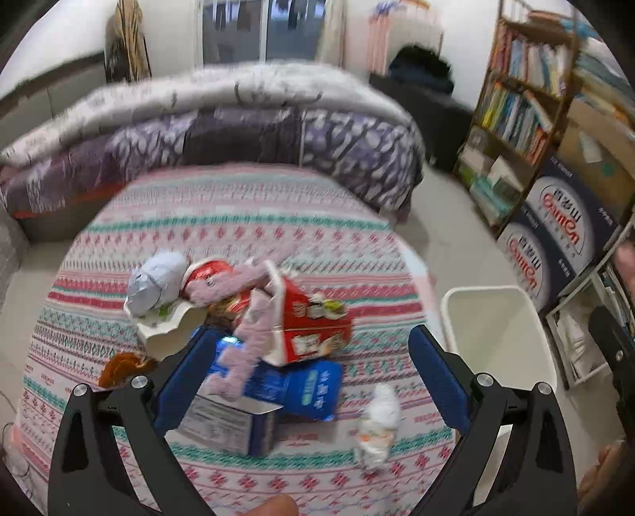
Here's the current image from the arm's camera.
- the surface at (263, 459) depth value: 18 cm.
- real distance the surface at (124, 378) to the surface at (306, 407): 22 cm.
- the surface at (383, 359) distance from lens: 25 cm.
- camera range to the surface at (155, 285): 21 cm.
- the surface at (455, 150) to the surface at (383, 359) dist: 130 cm.
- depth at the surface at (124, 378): 20 cm.
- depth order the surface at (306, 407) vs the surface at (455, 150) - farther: The surface at (455, 150).
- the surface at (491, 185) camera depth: 81 cm.
